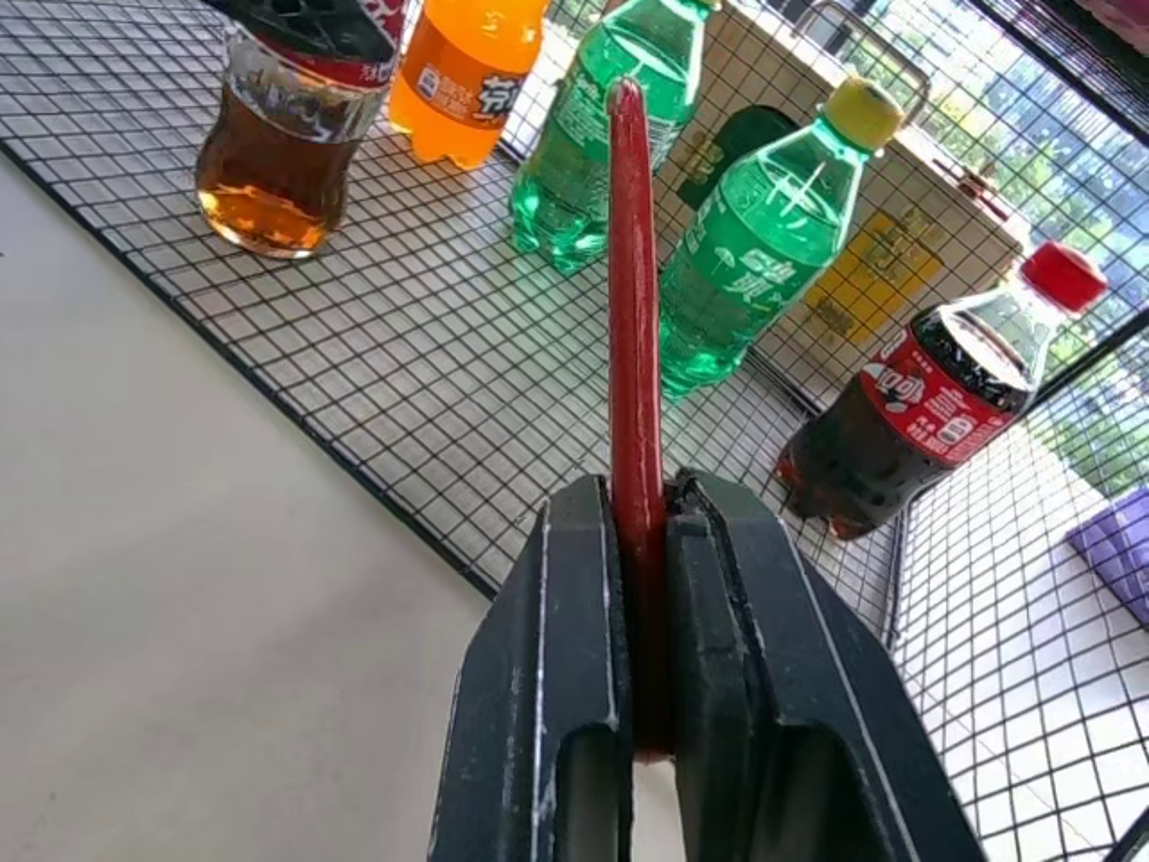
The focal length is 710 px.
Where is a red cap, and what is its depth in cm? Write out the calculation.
Location: (1063, 277)
Edge pixels: (1038, 249), (1091, 301)
Apparent size = √((1091 - 1038)² + (301 - 249)²) = 74 px
True size ≈ 2.8 cm
Distance = focal length × true size / apparent size = 710 × 2.8 / 74 = 26.9 cm
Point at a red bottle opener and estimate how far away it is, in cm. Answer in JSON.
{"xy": [629, 270], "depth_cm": 9.5}
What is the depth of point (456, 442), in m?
0.26
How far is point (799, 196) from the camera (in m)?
0.28
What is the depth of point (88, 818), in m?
0.14
